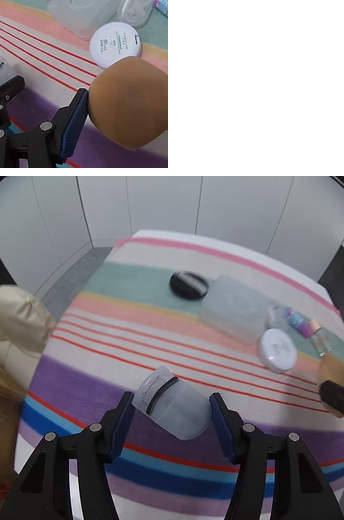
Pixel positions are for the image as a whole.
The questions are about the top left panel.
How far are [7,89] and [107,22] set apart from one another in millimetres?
144

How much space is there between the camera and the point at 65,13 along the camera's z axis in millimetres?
200

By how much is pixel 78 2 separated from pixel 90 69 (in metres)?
0.085

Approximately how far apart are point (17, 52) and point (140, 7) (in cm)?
18.8

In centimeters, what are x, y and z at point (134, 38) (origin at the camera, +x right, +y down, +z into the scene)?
(5.2, -4.7, 16.8)

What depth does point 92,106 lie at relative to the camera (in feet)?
0.371

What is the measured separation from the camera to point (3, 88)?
0.563 feet

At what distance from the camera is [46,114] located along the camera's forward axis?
0.681ft

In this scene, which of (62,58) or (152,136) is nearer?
(152,136)

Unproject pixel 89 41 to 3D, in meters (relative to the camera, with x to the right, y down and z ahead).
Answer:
(0.007, -0.052, 0.206)

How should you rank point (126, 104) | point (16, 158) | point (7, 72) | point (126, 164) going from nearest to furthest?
point (16, 158)
point (126, 104)
point (126, 164)
point (7, 72)

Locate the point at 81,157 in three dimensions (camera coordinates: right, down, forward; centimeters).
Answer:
(-0.7, 8.3, 18.1)

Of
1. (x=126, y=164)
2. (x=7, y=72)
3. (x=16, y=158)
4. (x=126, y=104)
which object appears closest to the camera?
(x=16, y=158)

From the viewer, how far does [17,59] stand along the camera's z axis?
9.66 inches

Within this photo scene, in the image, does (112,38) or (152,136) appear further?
(112,38)

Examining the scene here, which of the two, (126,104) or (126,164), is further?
(126,164)

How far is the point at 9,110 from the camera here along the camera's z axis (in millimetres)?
233

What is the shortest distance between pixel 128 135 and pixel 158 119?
2.1 centimetres

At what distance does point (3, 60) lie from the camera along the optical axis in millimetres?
207

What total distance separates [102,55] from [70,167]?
0.133m

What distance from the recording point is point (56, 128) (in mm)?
85

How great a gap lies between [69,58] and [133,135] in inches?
5.38

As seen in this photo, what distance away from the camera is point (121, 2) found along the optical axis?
188 millimetres
